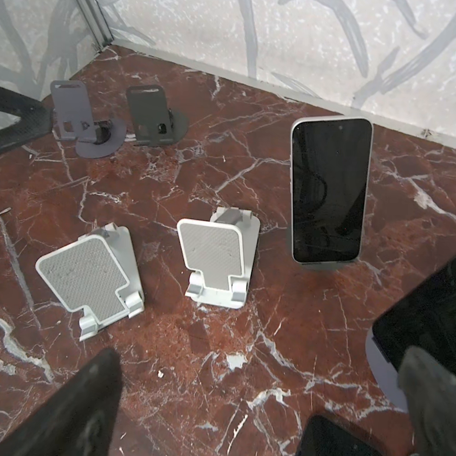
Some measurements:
Q: Left or right: where is the white stand @ (218, 242) relative to the jaws?
A: left
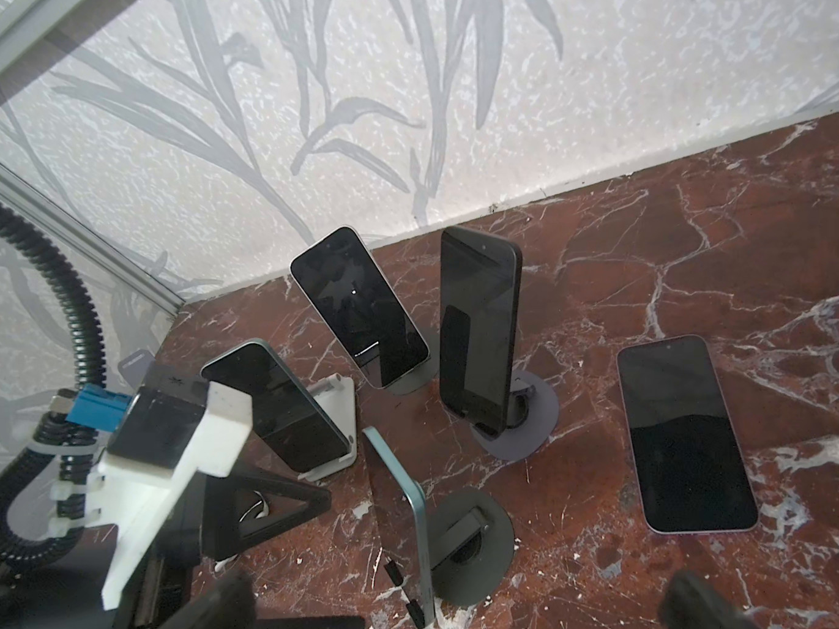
Q: Left or right: where is the phone @ (691, 470) relative to the jaws?
A: right
